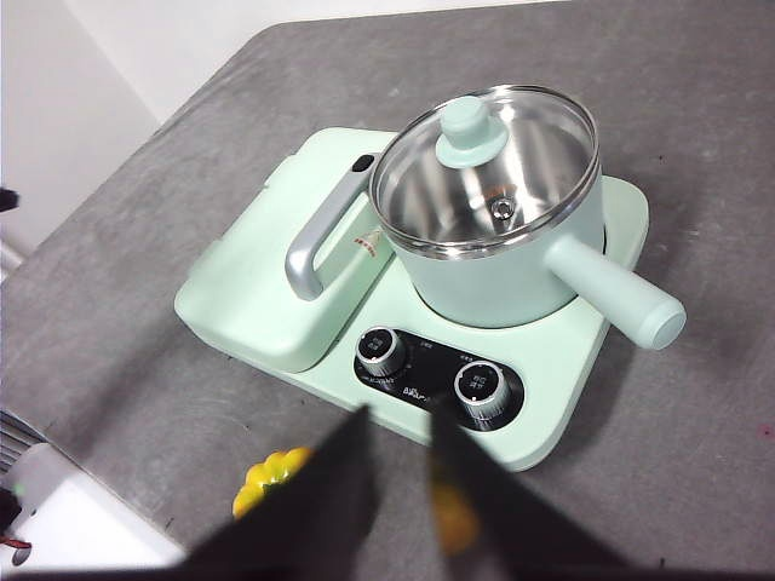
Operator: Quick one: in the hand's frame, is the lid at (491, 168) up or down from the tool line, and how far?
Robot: Up by 0.7 inches
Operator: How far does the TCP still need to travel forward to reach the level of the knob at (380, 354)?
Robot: 9.7 inches
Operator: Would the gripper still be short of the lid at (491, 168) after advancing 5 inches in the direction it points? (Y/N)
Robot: Y
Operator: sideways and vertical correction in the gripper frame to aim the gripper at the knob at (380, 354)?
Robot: Left by 0.5 inches, down by 4.5 inches
